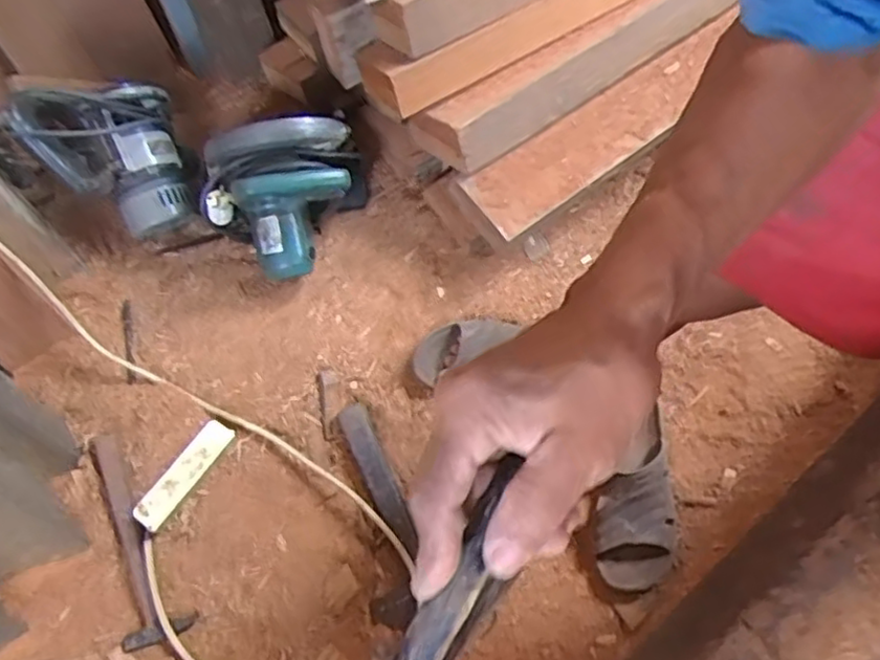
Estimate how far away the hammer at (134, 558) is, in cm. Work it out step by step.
Opposite edges: (108, 434), (144, 648)
Actual size parallel to the image plane ≈ 28.3 cm
Size in pixels = √((144 − 108)² + (648 − 434)²) = 217 px
Focal length ≈ 720 px
Depth = focal length × actual size / size in pixels = 720 × 28.3 / 217 = 93.9 cm
